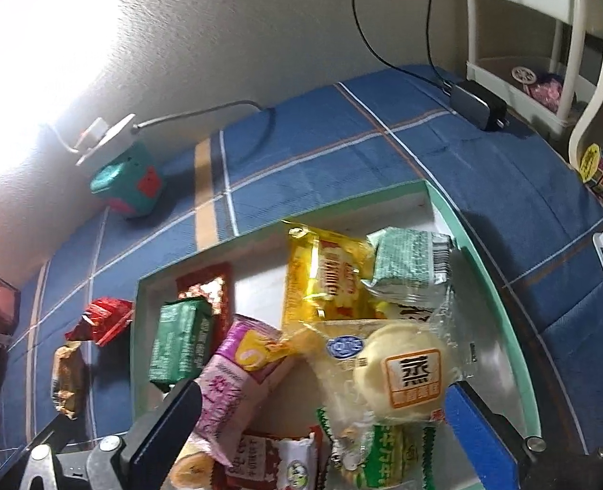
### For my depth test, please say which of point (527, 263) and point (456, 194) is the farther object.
Point (456, 194).

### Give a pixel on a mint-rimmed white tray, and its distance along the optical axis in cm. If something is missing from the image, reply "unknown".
(483, 289), 17.7 centimeters

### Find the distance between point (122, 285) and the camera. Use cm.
Approx. 31.3 centimeters.

